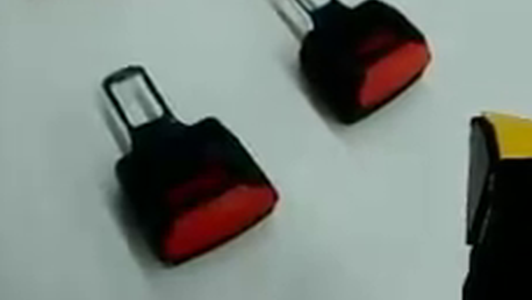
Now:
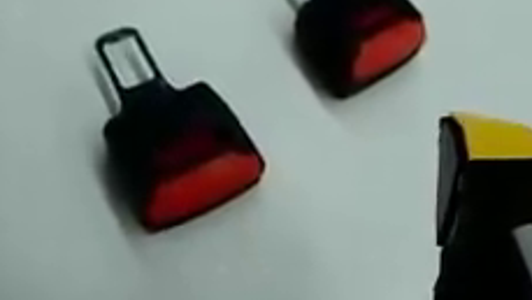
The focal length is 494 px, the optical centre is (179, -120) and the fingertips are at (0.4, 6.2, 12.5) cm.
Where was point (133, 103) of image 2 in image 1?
[143, 141]
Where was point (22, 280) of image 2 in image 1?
out of view
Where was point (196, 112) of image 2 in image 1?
[207, 147]
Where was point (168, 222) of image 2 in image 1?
[185, 256]
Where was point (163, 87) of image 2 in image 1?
[173, 123]
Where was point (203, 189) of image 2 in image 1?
[217, 222]
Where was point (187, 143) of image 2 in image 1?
[199, 178]
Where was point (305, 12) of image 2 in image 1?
[309, 41]
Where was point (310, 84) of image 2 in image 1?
[317, 112]
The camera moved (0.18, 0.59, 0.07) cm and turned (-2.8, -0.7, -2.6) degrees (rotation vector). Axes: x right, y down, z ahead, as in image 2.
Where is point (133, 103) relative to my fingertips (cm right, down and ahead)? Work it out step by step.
Match in image 1: (143, 141)
Lens distortion: too large to triangulate
Estimated depth ≈ 18.2 cm
Right of the camera ≈ -1.8 cm
Down from the camera ≈ 8.9 cm
Offset = (right, down, depth) − fingertips = (-1.8, 8.9, 18.2) − (0.4, 6.2, 12.5) = (-2.2, 2.7, 5.7) cm
Between the fingers? no
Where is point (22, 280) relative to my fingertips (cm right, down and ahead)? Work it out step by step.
Match in image 1: out of view, so can't triangulate
Estimated depth ≈ 13.4 cm
Right of the camera ≈ -5.9 cm
Down from the camera ≈ 15.1 cm
Offset = (right, down, depth) − fingertips = (-5.9, 15.1, 13.4) − (0.4, 6.2, 12.5) = (-6.3, 8.9, 0.9) cm
Between the fingers? no
